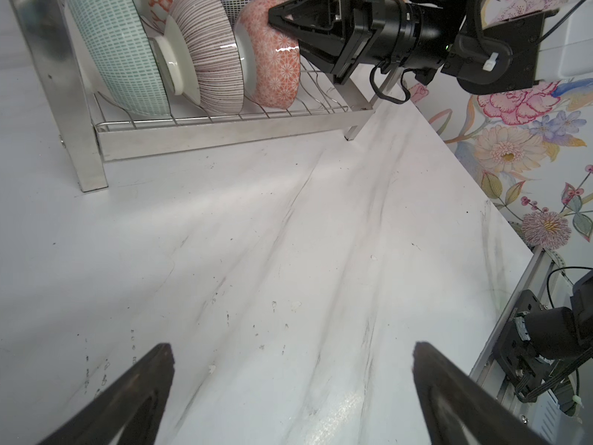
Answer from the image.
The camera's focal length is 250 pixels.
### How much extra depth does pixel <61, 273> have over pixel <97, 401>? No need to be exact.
approximately 5 inches

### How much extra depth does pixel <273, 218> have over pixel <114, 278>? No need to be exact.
approximately 4 inches

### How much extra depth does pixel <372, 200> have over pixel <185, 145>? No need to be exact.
approximately 6 inches

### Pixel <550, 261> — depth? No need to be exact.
approximately 23 inches

